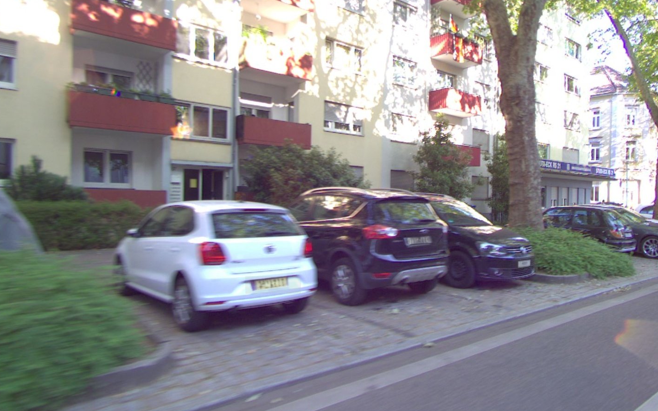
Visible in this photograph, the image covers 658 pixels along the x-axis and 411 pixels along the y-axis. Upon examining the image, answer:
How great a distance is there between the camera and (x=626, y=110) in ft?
151

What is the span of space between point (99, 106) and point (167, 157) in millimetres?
2772

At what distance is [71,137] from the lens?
15589mm

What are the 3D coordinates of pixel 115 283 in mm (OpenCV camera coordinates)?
(-3369, 1187, 7488)

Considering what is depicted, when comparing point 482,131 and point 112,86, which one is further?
point 482,131

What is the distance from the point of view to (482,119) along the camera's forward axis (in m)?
27.8

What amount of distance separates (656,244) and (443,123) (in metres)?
10.6

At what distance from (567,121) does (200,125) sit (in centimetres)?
2835

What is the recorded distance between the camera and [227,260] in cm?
513

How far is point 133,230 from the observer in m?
6.69

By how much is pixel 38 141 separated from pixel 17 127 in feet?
2.00

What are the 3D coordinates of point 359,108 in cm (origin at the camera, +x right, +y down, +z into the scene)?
(148, -446, 2184)

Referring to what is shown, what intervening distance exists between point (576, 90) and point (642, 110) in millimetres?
16307

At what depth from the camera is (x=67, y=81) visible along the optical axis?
1416cm

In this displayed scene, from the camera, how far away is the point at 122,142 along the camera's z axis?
16540 mm

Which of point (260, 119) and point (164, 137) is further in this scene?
point (260, 119)

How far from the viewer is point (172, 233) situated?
5.87 m

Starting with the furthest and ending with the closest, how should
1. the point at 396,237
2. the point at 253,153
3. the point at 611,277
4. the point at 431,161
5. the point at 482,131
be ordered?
1. the point at 482,131
2. the point at 431,161
3. the point at 253,153
4. the point at 611,277
5. the point at 396,237

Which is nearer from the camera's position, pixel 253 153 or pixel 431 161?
pixel 253 153

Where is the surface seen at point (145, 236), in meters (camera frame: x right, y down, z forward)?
(-2.52, 0.41, 6.49)

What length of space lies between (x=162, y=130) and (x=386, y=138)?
1111cm

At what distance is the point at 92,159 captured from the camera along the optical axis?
2125cm

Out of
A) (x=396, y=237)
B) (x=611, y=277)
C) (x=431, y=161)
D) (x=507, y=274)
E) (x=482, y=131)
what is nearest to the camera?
(x=396, y=237)
